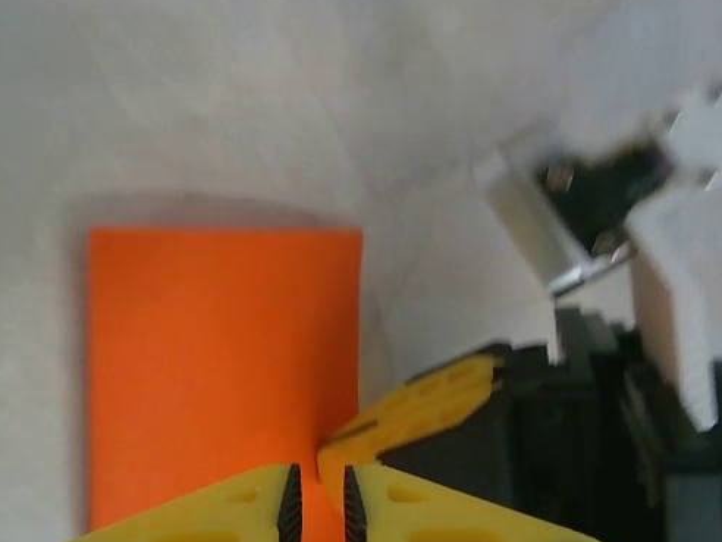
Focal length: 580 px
* **camera-to-point at (421, 21) distance:** 21.6 centimeters.
* **range to the point at (493, 199):** 14.0 centimeters.
* **distance camera to the point at (310, 134):** 18.1 centimeters.
* **dist the point at (421, 21) to the point at (492, 320):** 12.6 centimeters.
* **depth reading for the point at (232, 144):** 16.1 centimeters.
* **closer: the point at (514, 372) or the point at (492, 320):** The point at (514, 372).
* **depth at the point at (470, 466):** 14.9 centimeters.
* **the point at (514, 372) distance from the point at (232, 144):** 10.3 centimeters.
